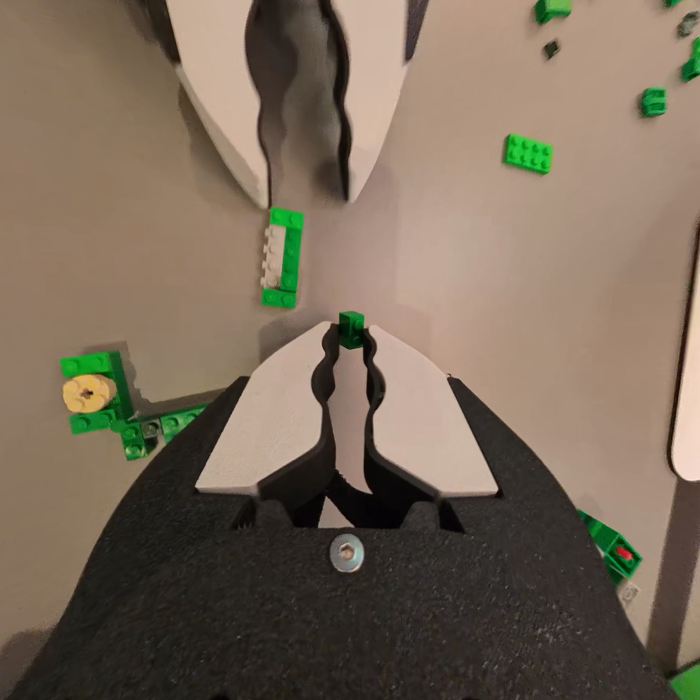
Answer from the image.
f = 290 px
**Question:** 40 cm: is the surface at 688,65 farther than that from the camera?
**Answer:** No

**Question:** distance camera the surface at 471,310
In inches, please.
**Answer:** About 7.2 in

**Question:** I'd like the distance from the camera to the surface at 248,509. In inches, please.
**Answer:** About 2.4 in

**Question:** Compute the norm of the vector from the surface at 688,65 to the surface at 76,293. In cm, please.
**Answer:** About 40.7 cm

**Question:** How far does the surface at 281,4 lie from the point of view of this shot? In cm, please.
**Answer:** About 14.3 cm

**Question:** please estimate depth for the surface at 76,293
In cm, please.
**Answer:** About 13.2 cm

